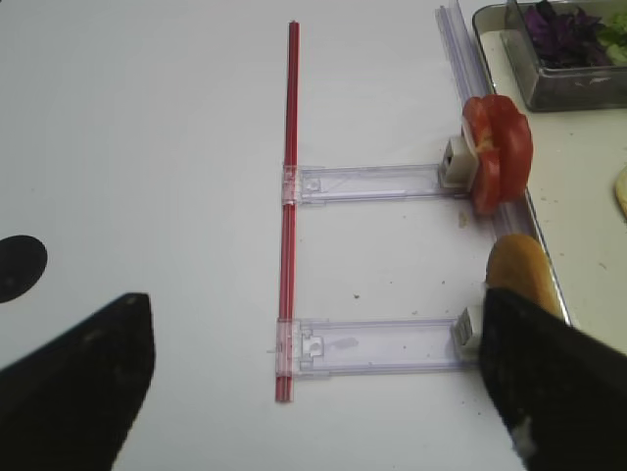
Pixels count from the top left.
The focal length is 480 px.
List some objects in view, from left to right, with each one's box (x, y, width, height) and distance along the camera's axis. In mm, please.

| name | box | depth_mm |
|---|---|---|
| black round disc | [0, 236, 48, 67] | 390 |
| red stick | [275, 22, 25, 380] | 320 |
| clear plastic rail | [276, 319, 199, 59] | 336 |
| clear plastic rail | [283, 164, 184, 40] | 412 |
| clear plastic rail | [436, 0, 54, 104] | 491 |
| red tomato | [471, 149, 30, 67] | 342 |
| metal tray | [472, 5, 100, 320] | 489 |
| red tomato | [481, 94, 52, 108] | 334 |
| purple leafy vegetable | [524, 0, 88, 69] | 442 |

